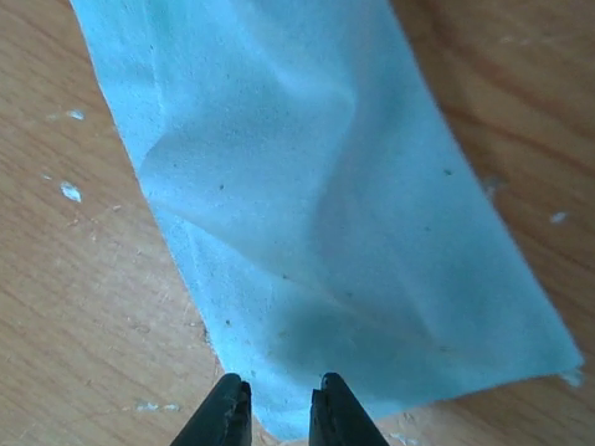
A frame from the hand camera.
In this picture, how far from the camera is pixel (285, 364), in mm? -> 105 millimetres
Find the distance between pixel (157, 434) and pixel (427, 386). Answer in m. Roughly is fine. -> 0.07 metres
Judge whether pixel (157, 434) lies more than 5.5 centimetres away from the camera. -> Yes
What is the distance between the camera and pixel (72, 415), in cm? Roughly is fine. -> 13 centimetres
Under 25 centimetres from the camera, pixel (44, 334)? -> Yes
